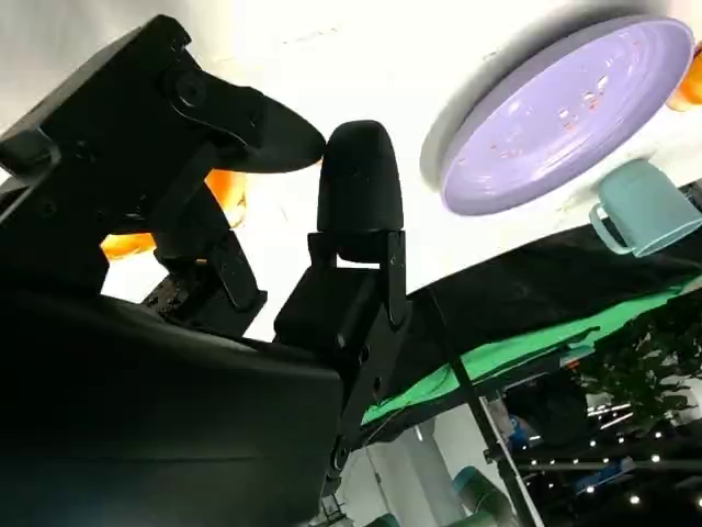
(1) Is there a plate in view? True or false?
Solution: True
